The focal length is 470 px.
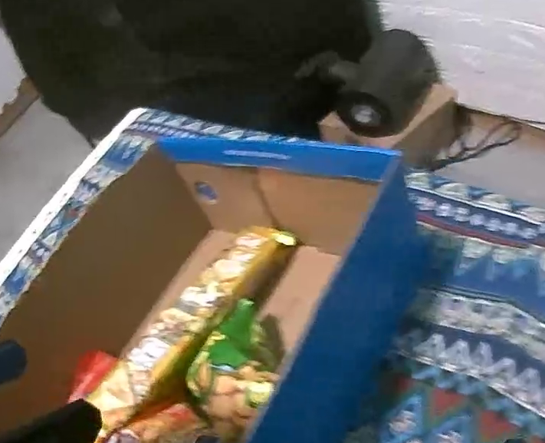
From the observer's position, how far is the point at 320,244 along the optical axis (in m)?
0.38

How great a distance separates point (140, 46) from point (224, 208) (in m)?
0.34

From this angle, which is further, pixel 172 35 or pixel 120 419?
pixel 172 35

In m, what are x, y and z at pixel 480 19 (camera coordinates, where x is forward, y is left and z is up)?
(0.754, -0.352, 0.389)

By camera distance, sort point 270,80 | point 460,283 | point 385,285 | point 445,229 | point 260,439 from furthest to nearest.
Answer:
point 270,80 > point 445,229 > point 460,283 > point 385,285 > point 260,439

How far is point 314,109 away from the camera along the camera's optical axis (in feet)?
2.93

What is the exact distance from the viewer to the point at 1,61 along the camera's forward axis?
209.9 cm

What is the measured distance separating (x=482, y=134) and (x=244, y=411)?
0.86 m

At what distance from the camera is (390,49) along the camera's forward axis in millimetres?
851

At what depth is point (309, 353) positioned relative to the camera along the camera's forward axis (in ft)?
0.67

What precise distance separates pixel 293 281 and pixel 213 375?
134mm

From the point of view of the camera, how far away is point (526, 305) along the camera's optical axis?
0.26 meters

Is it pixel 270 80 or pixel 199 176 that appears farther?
pixel 270 80

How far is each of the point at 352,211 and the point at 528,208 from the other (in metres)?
0.13

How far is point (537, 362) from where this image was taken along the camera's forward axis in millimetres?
241

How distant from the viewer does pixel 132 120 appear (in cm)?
63.6

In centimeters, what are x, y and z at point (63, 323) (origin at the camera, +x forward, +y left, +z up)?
(34.0, 16.6, -7.0)

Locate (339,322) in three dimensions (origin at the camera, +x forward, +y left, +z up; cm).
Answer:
(22.7, -3.3, -5.0)

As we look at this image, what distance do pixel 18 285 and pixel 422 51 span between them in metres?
0.80

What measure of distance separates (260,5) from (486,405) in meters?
0.68

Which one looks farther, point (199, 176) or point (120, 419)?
point (199, 176)

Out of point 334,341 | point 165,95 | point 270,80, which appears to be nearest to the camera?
point 334,341

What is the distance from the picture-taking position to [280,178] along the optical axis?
0.34m
